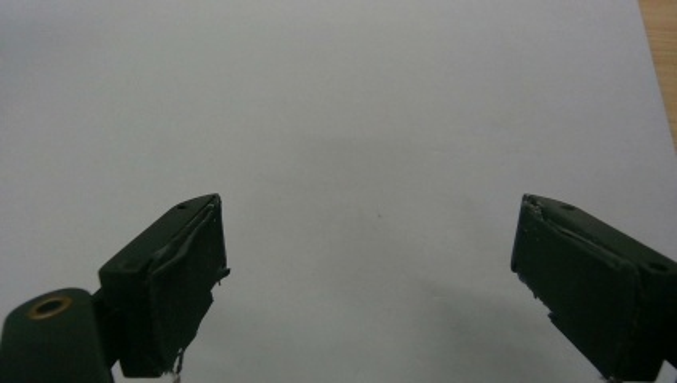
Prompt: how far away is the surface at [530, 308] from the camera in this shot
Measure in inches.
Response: 4.9 inches.

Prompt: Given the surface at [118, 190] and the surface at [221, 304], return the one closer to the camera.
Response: The surface at [221, 304].

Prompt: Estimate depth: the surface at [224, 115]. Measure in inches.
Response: 7.7 inches.

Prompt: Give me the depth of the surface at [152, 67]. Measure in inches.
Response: 9.1 inches.

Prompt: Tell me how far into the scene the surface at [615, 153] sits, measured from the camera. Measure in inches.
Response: 6.1 inches.

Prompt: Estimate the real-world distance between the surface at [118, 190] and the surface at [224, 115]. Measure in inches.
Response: 2.6 inches.

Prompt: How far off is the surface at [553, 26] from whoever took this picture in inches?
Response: 8.3 inches.

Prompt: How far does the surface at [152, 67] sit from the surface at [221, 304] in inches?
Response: 7.0 inches.

